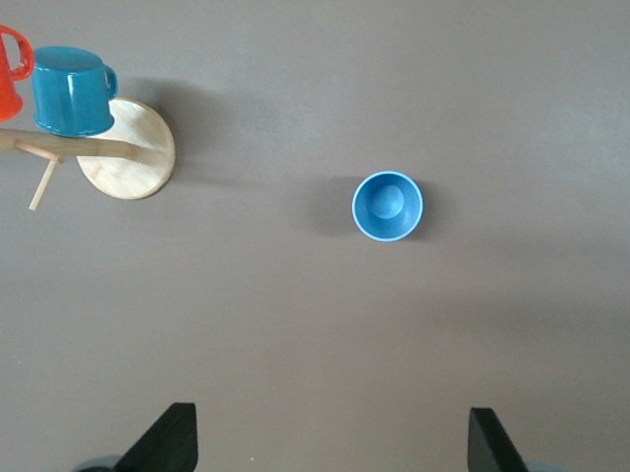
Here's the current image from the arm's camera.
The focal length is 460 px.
In the wrist view, the vertical jog that puts the tool tip in line with the blue cup seen at [74, 86] is 20.3 centimeters up.
The blue cup seen at [74, 86] is positioned to the gripper's left.
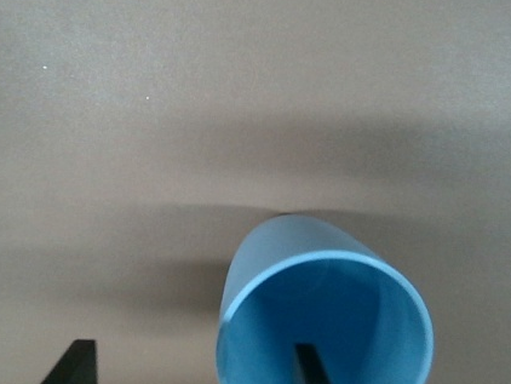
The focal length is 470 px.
In the wrist view, the vertical jog that puts the tool tip in line with the blue cup seen at [304, 282] is 1.0 centimeters up.
The blue cup seen at [304, 282] is positioned to the gripper's right.
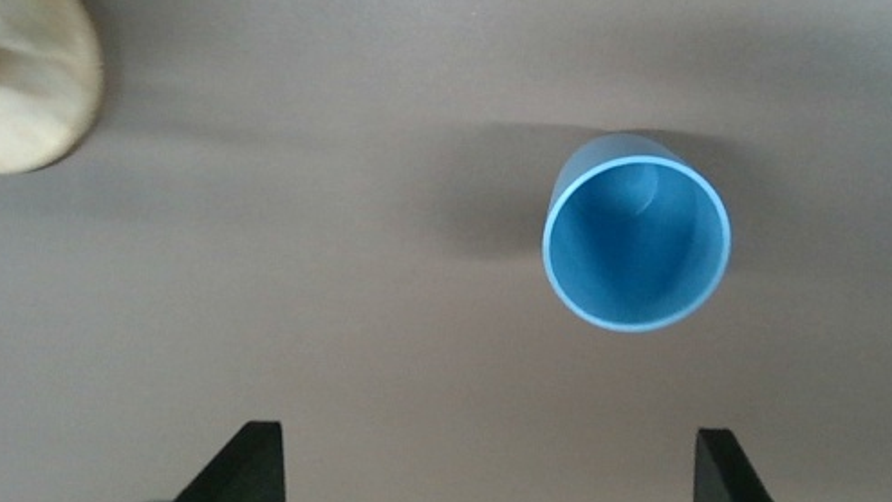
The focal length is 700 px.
In the wrist view, the vertical jog that puts the tool tip in line with the blue cup seen at [634, 248] is 2.2 centimeters up.
The blue cup seen at [634, 248] is positioned to the gripper's right.
